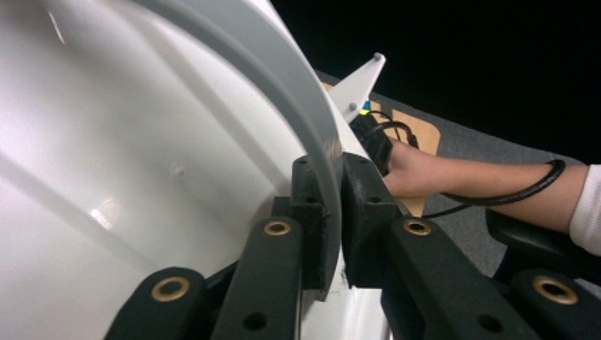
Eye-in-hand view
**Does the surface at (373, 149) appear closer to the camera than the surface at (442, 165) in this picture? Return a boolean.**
true

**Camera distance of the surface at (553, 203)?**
36.7 centimeters

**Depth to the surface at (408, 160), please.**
35.6 centimeters

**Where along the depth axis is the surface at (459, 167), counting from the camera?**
37.4 centimeters

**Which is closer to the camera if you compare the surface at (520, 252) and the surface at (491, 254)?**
the surface at (520, 252)

